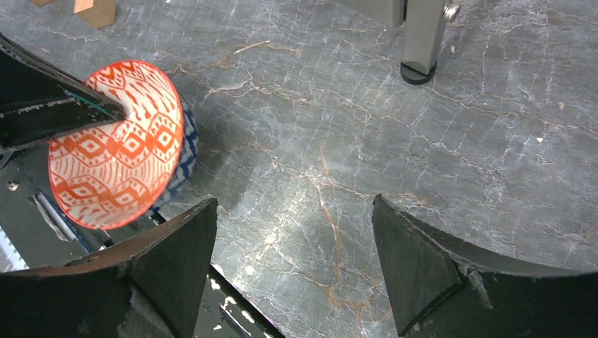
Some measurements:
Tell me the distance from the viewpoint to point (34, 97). 20.0cm
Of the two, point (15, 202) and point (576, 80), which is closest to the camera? point (576, 80)
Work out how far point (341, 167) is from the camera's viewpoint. 21.3cm
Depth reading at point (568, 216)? 16.9cm
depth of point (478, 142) 19.0cm
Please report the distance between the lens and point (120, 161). 24.0cm
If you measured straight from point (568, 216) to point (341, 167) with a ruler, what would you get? 13.1cm
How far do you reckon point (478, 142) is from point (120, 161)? 25.8cm
